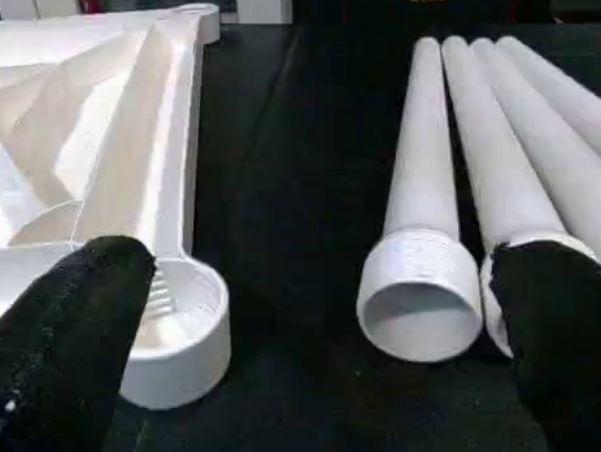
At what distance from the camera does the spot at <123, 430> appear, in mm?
~243 millimetres
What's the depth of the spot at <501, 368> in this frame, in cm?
~25.9 centimetres
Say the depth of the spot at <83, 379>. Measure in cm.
~7.1 centimetres
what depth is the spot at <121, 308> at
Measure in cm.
~8.3 centimetres
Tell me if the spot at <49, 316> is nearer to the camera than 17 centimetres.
yes
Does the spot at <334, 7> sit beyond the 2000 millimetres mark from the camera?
no
